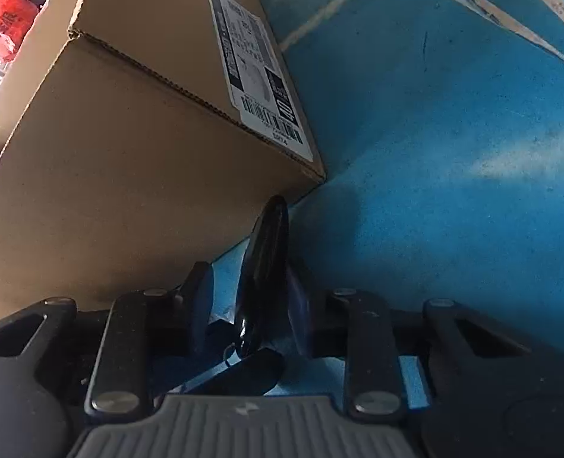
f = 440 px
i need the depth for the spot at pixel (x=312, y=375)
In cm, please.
Approximately 14.6 cm.
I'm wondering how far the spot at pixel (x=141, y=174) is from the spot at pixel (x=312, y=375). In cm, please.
Approximately 9.1 cm.
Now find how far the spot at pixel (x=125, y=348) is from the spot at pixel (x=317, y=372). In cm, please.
Approximately 8.7 cm.
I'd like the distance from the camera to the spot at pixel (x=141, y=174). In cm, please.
Approximately 14.9 cm.
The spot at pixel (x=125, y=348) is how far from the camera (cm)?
Approximately 7.2 cm.
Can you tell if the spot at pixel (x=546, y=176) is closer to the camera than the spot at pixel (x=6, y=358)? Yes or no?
No.
